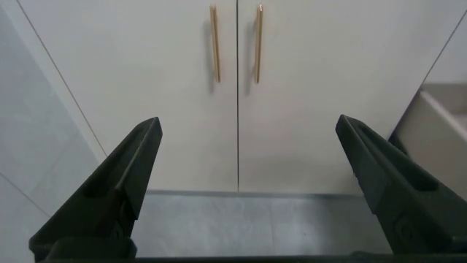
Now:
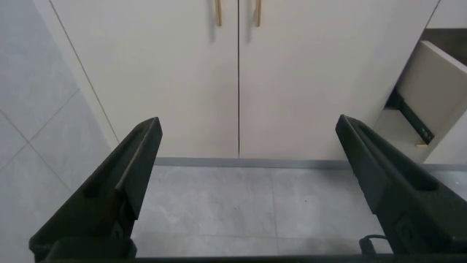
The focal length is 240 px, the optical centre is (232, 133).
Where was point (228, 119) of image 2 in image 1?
[228, 158]
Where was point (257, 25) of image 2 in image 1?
[257, 81]
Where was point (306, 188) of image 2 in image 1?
[306, 220]
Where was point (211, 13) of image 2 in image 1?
[210, 68]
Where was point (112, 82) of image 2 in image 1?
[111, 126]
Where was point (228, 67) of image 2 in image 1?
[227, 114]
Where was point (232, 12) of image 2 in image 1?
[231, 67]
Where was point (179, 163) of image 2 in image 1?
[179, 192]
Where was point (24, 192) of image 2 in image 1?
[22, 248]
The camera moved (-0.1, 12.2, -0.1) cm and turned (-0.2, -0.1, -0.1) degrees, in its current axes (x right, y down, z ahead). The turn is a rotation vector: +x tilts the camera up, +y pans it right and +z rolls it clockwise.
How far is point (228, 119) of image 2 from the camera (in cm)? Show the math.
Same point in image 1: (228, 158)
Lens distortion: small
Without the rotation = (228, 158) rotated by (0.2, 0.1, 0.1) degrees = (228, 157)
Parallax in y = 157 - 119 = 38 px
Pixels from centre = 157 - 133 = 24 px
Depth = (focal length × move down - pixels from centre × move ahead) / parallax = (240 × 12.2 - 24 × (-0.1)) / 38 = (2928 - (-2.4)) / 38 = 2930.4 / 38 = 77.1 cm
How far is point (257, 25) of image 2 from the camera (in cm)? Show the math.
Same point in image 1: (257, 81)
Lens distortion: small
Without the rotation = (257, 81) rotated by (0.2, 0.1, 0.1) degrees = (258, 80)
Parallax in y = 80 - 25 = 55 px
Pixels from centre = 80 - 133 = -53 px
Depth = (focal length × move down - pixels from centre × move ahead) / parallax = (240 × 12.2 - (-53) × (-0.1)) / 55 = (2928 - 5.3) / 55 = 2922.7 / 55 = 53.1 cm
